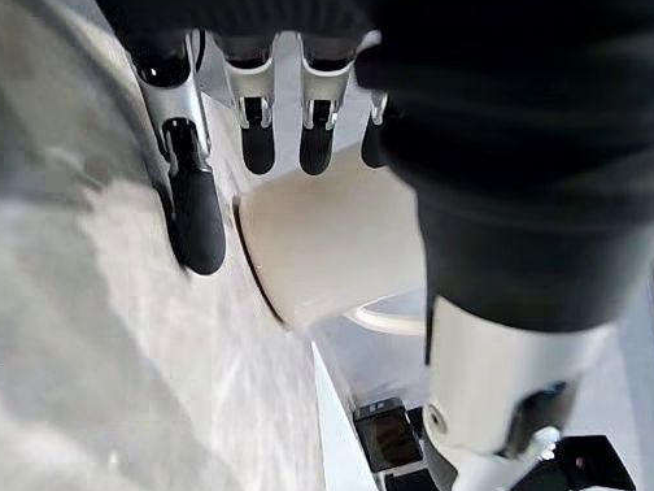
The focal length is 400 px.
(1) Camera distance of the spot at (57, 430)? A rough figure will do.
Solution: Approximately 6 cm.
(2) From where this photo was taken, how far away is the spot at (75, 240)? A rough figure will do.
Solution: 8 cm.
(3) Along the viewing direction, how far away is the spot at (469, 316)? A rough figure will do.
Solution: Roughly 7 cm from the viewpoint.
(4) How far does the spot at (14, 117) lie from the point of view of this shot? A rough figure will do.
Solution: 7 cm, roughly.
(5) Give an estimate of the distance between the spot at (469, 316) and the spot at (588, 344). A rough figure will do.
Solution: That's roughly 2 cm.
(6) Does the spot at (472, 287) sit beyond the 20 cm mark from the camera? (yes/no)
Solution: No.
